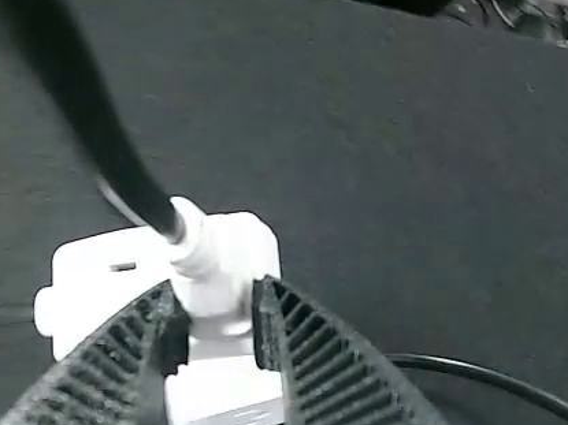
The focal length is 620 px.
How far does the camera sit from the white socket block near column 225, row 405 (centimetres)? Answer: approximately 17cm
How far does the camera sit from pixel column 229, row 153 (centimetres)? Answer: approximately 26cm
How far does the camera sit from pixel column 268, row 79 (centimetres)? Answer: approximately 28cm
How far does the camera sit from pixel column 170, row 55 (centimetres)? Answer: approximately 29cm
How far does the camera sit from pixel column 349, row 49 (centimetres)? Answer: approximately 30cm
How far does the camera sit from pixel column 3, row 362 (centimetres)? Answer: approximately 20cm
